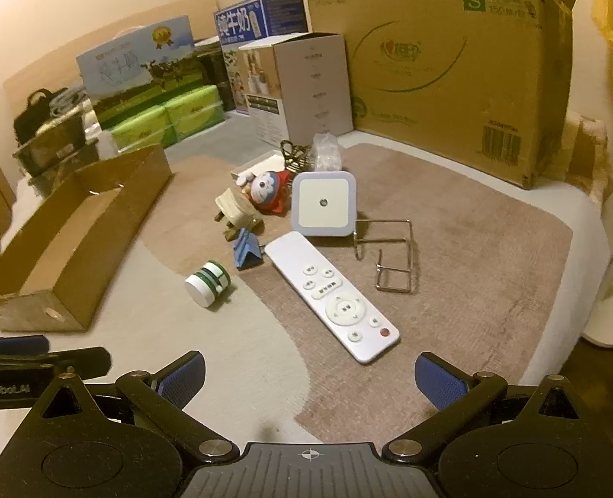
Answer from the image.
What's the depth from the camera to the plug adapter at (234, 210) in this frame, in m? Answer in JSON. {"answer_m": 0.332}
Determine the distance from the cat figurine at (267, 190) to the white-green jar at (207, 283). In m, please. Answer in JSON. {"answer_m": 0.135}
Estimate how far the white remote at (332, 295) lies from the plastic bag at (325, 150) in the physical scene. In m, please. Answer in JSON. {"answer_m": 0.196}
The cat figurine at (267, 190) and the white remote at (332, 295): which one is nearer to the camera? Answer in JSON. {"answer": "white remote"}
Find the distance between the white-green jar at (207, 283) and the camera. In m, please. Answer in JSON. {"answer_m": 0.267}
